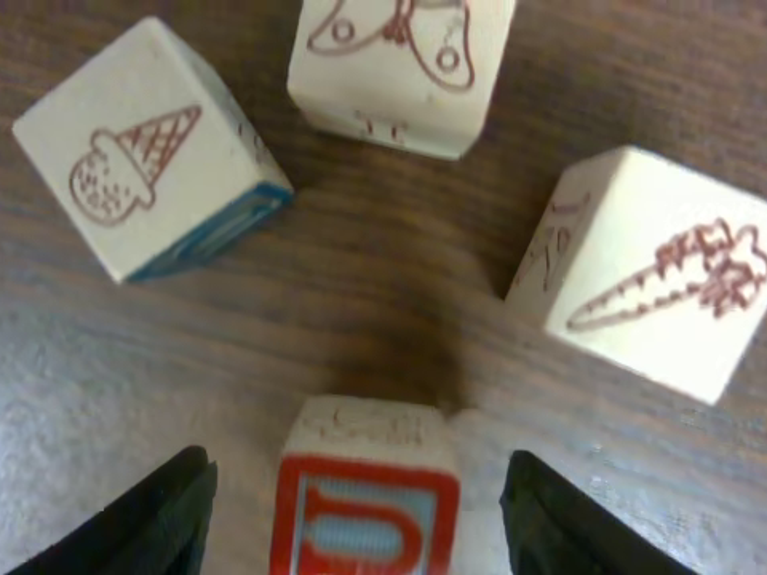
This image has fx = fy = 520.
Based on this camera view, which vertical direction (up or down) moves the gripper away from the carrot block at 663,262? Down
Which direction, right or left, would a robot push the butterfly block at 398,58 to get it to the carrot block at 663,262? Right
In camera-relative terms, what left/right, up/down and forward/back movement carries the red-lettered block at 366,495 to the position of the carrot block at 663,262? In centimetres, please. Right: 4.5 centimetres; up: 3.8 centimetres; back: 0.6 centimetres
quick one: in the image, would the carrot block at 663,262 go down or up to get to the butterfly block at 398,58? Up
